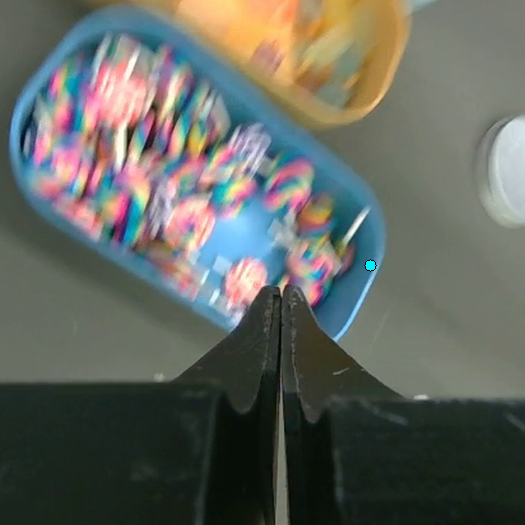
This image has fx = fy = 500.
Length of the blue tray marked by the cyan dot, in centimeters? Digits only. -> 19.1
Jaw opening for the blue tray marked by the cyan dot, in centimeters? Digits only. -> 11.1
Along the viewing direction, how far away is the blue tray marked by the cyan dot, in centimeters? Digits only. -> 27.8
